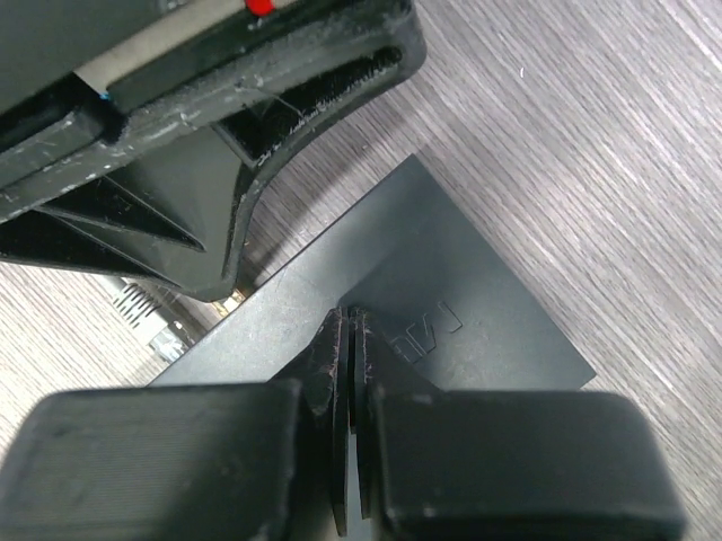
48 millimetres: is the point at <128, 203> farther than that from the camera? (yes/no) yes
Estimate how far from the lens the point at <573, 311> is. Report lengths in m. 0.174 metres
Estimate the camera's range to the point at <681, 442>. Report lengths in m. 0.178 metres
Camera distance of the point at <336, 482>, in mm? 67 millimetres
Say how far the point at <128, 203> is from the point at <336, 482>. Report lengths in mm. 78 millimetres
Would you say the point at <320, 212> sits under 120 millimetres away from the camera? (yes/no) no
